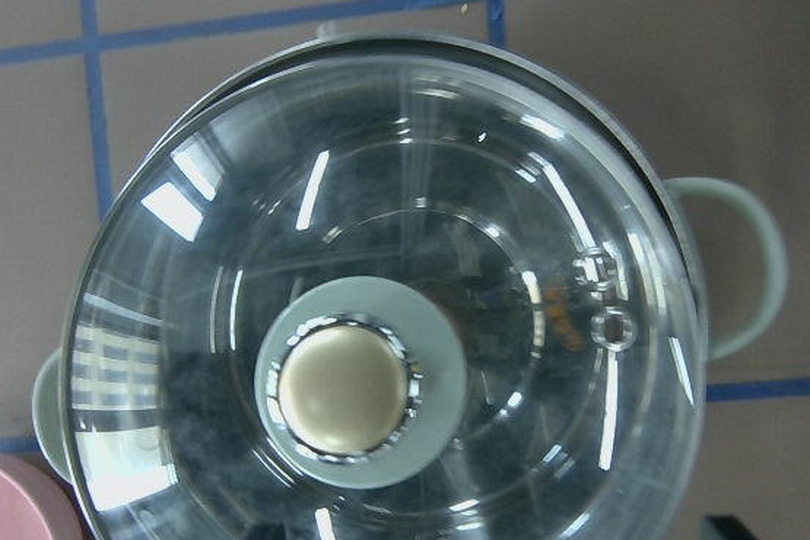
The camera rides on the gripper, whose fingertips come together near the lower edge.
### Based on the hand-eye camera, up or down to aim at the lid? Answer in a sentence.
To point right at the lid, the image-frame shift for the gripper is up.

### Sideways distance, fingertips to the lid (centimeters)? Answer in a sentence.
I need to move sideways to line up with the lid, and the move is 2.7 cm to the left.

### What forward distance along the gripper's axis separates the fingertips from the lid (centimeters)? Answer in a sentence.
The forward offset of the lid from the gripper's fingertips along the approach axis is 4.2 cm.

